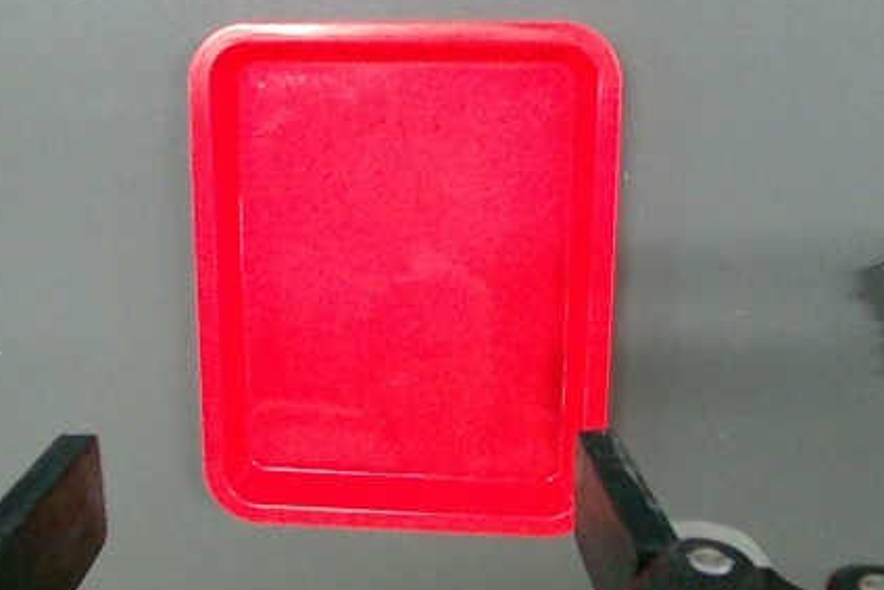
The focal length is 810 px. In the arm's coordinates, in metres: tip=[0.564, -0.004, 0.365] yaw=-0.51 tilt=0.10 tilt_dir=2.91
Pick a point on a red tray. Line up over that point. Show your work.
Red tray: pixel (407, 180)
Going straight down, the gripper lands at: (430, 210)
Offset right in the picture ≈ -0.015 m
Offset up in the picture ≈ 0.020 m
Picture right, in the arm's axes = (cos(yaw), sin(yaw)) = (cos(-0.51), sin(-0.51)) = (0.873, -0.488)
Picture up, in the arm's axes = (-sin(yaw), cos(yaw)) = (0.488, 0.873)
Move = offset right × picture right + offset up × picture up = -0.015 × (0.873, -0.488) + 0.020 × (0.488, 0.873) = (-0.003, 0.025) m
New position = tip + move = (0.564, -0.004) + (-0.003, 0.025) = (0.561, 0.021) m
Distance to move = √((-0.003)² + 0.025²) = 0.025 m
Already lined up (within 0.02 m)? 0.025 ≥ 0.02, so no
